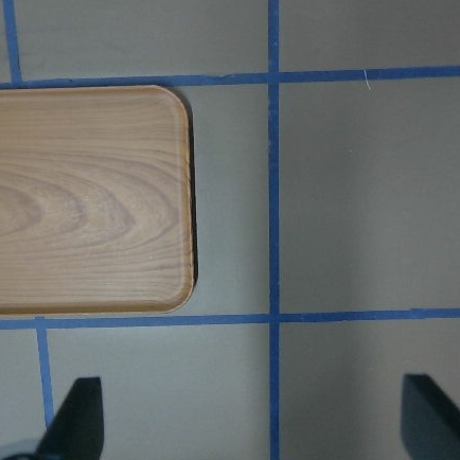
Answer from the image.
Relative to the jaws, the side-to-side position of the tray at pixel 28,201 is 19.3 cm to the left.
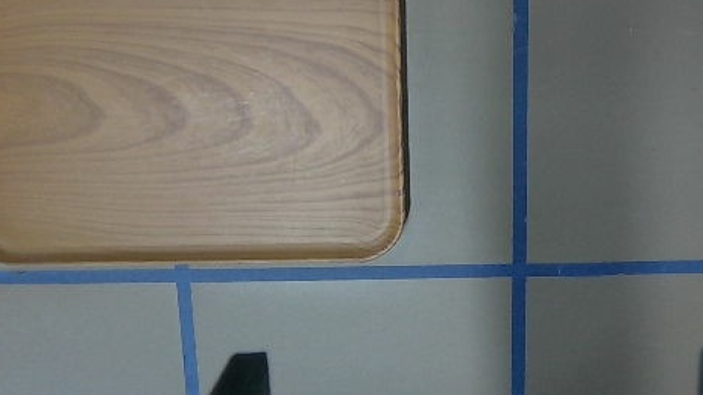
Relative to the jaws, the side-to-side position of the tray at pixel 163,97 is 19.2 cm to the left.
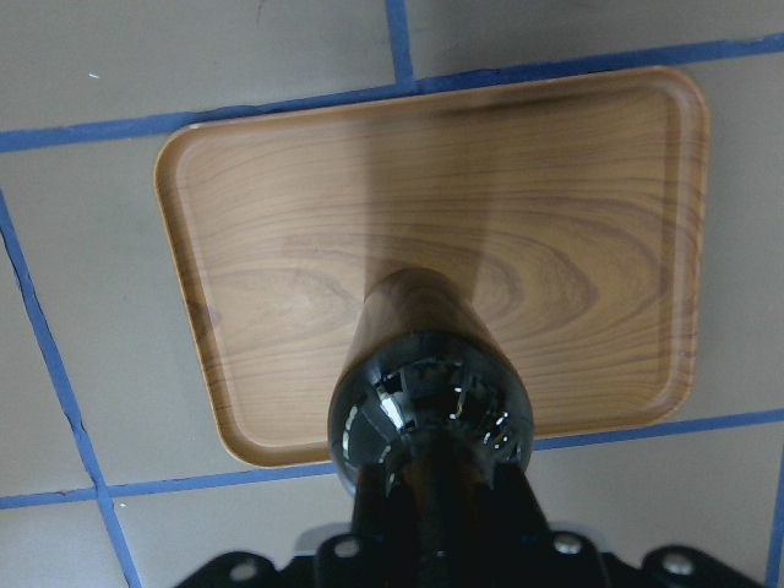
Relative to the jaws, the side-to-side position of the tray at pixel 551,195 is 7.9 cm to the right.
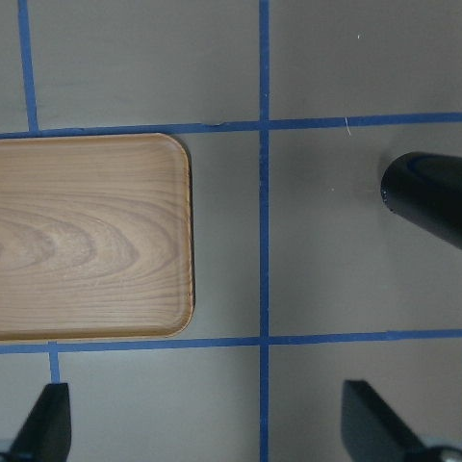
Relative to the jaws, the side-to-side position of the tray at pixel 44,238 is 14.8 cm to the left.
